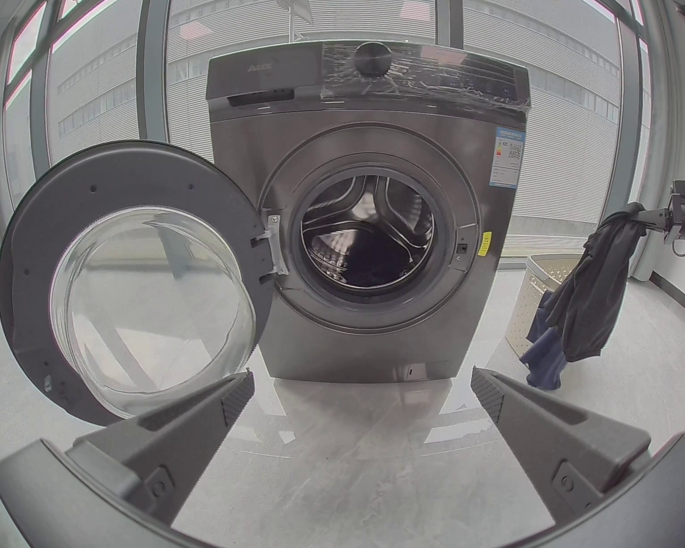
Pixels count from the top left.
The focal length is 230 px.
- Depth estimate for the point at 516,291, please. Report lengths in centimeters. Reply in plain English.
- In this image, the depth of the point at 516,291 is roughly 105.0 centimeters.
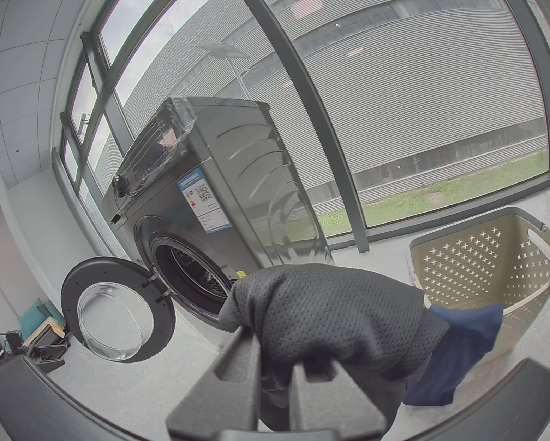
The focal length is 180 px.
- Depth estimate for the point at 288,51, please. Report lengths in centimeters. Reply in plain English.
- In this image, the depth of the point at 288,51 is roughly 59.6 centimeters.
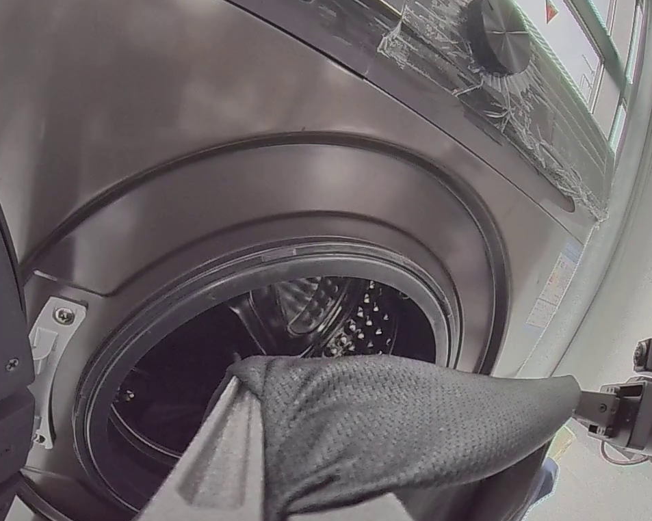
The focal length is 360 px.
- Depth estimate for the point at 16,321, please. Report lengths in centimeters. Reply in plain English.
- In this image, the depth of the point at 16,321 is roughly 11.0 centimeters.
